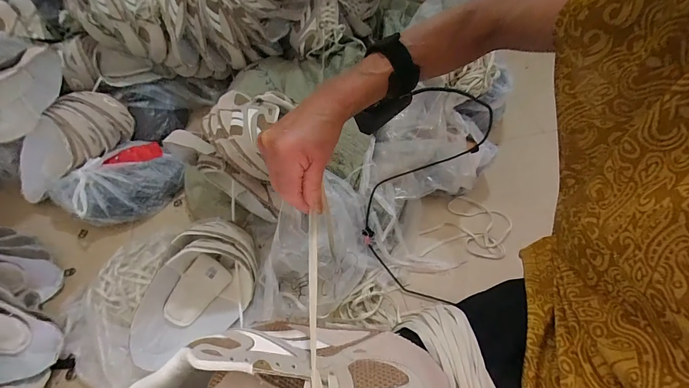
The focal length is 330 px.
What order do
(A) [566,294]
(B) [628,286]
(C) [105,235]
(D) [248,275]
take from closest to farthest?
1. (B) [628,286]
2. (A) [566,294]
3. (D) [248,275]
4. (C) [105,235]

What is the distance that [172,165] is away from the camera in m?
0.839

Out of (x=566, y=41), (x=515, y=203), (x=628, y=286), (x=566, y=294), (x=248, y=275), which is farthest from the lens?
(x=515, y=203)

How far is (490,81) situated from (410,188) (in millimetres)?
369

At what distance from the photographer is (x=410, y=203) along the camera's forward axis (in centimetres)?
80.9

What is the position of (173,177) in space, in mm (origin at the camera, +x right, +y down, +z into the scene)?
(-429, -40, 828)

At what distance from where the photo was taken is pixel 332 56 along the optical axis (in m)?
0.951

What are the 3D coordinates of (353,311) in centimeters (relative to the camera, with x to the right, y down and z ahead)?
(1.8, 24.5, 69.0)

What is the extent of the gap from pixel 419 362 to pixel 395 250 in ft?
1.565

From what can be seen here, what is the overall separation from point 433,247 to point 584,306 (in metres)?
0.492

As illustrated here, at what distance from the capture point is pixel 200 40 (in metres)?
0.902

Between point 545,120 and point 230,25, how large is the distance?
3.186 ft

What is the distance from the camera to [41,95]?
0.771 meters

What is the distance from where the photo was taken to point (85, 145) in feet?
2.540

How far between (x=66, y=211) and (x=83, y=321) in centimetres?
29.8

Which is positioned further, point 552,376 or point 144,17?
point 144,17

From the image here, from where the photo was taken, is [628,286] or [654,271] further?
[628,286]

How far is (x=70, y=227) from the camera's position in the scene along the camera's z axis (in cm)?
78.6

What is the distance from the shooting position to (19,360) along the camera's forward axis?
0.617 m

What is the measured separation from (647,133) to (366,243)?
0.554 metres

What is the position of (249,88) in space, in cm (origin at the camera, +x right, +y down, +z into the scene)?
(-26.2, -29.0, 91.1)

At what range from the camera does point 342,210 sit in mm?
706

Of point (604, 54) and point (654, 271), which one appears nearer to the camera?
point (654, 271)
